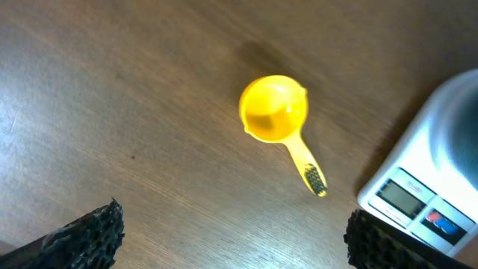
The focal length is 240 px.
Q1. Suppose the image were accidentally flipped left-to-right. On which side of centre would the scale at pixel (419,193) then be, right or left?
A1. left

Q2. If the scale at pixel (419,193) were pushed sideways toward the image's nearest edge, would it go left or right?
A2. right

